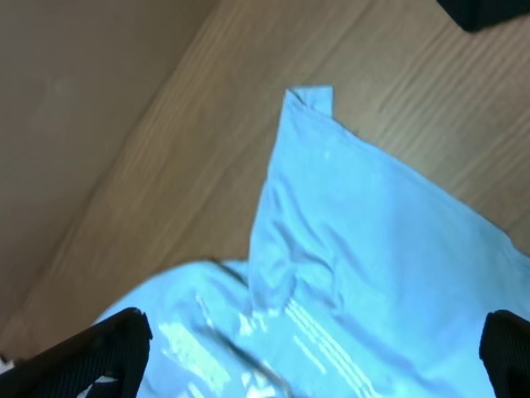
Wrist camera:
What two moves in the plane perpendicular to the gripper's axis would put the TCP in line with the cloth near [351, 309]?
Move 1.7 inches to the right and 8.9 inches down.

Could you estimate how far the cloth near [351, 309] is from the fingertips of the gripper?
13.7 inches away.

